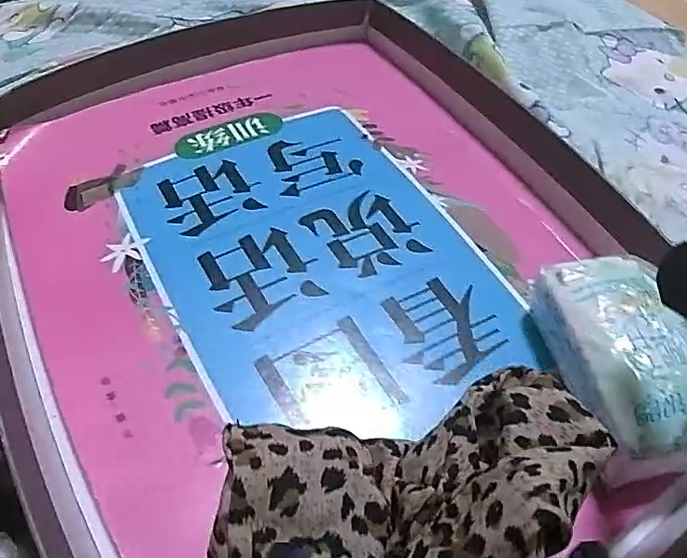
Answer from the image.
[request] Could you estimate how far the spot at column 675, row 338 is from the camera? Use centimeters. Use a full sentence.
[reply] The photo places the spot at column 675, row 338 at a depth of 16.5 cm.
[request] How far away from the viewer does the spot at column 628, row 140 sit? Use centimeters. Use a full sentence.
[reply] The camera is separated from the spot at column 628, row 140 by 29.1 cm.
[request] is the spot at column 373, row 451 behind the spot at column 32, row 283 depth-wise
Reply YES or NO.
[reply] NO.
